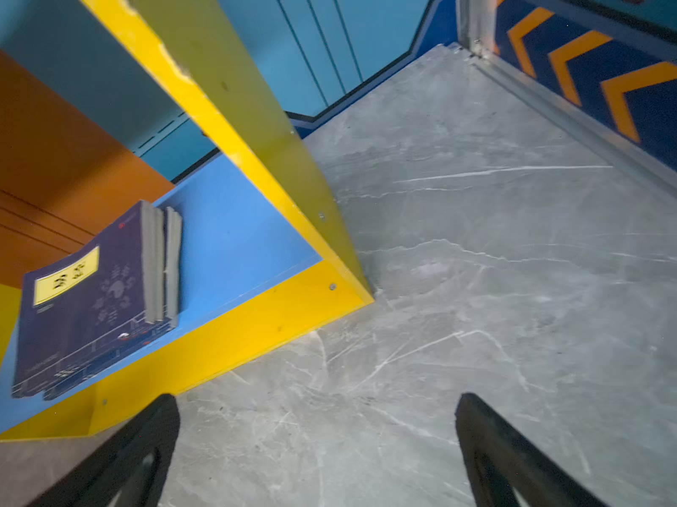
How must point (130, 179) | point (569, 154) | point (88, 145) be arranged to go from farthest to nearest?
point (130, 179) → point (88, 145) → point (569, 154)

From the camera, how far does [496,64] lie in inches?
19.49

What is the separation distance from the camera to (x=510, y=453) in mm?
74

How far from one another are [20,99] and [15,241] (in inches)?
11.51

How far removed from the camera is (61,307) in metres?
0.285

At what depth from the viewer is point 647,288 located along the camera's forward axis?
0.275m

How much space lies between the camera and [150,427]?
0.253 ft

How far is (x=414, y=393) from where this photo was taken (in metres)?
0.304

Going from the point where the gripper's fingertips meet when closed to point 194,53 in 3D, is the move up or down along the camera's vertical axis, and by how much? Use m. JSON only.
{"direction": "up", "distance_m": 0.139}

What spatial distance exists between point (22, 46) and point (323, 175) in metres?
0.409

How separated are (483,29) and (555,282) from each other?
0.414 metres

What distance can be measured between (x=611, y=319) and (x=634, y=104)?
243 mm

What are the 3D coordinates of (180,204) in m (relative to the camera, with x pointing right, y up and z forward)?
(-0.205, 0.059, 0.350)

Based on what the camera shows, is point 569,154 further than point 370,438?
Yes

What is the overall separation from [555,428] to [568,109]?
0.388m

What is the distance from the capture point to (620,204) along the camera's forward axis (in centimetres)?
30.8

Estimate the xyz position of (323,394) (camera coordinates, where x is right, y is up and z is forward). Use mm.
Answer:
(-19, -153, 334)

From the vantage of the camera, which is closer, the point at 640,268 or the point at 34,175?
the point at 640,268

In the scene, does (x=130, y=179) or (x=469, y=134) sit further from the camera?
(x=130, y=179)

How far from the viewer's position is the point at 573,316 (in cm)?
28.5

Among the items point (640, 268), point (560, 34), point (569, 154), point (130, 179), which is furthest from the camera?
point (130, 179)

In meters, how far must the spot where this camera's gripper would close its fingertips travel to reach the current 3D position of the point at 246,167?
0.117

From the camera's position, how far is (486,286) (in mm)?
321

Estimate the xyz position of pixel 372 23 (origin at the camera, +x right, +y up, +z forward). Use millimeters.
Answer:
(52, 342, 447)

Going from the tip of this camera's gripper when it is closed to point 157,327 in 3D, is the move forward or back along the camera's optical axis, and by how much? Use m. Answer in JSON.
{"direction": "forward", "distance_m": 0.167}

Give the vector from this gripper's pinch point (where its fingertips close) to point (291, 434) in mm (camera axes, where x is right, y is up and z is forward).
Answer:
(-47, -147, 233)

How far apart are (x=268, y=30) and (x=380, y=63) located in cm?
20.2
